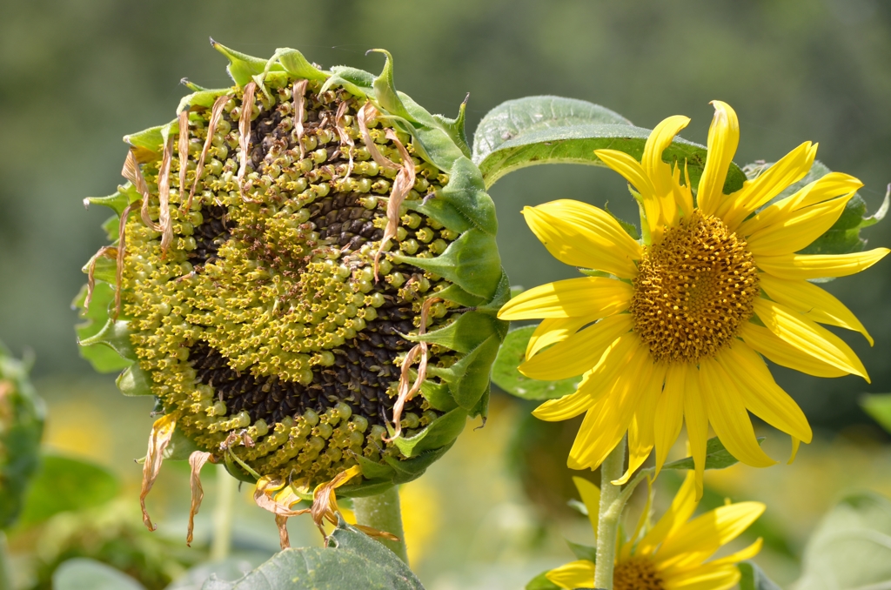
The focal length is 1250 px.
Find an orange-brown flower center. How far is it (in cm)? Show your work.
Position in the image: (693, 290)
Endpoints: (665, 361), (720, 220)
Apparent size = √((720 - 665)² + (361 - 220)²) = 151 px
Actual size ≈ 5.7 cm
Distance from the camera = focal length · actual size / apparent size = 1250 · 5.7 / 151 = 47.2 cm
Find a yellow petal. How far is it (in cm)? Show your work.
Position in the image: (571, 299)
Endpoints: (498, 311), (633, 292)
Apparent size = √((633 - 498)² + (311 - 292)²) = 136 px
Actual size ≈ 5.0 cm
Distance from the camera = focal length · actual size / apparent size = 1250 · 5.0 / 136 = 46.0 cm
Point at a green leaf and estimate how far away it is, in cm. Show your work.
Position in the image: (569, 139)
Endpoints: (476, 131), (743, 174)
Apparent size = √((743 - 476)² + (174 - 131)²) = 270 px
Actual size ≈ 11.0 cm
Distance from the camera = focal length · actual size / apparent size = 1250 · 11.0 / 270 = 50.9 cm
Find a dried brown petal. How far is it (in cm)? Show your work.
Position in the image: (396, 197)
Endpoints: (376, 281), (405, 147)
Apparent size = √((405 - 376)² + (281 - 147)²) = 137 px
Actual size ≈ 5.1 cm
Distance from the camera = focal length · actual size / apparent size = 1250 · 5.1 / 137 = 46.5 cm
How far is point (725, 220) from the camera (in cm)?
47.0
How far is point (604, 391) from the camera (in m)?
0.46
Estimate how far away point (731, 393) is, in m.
0.46
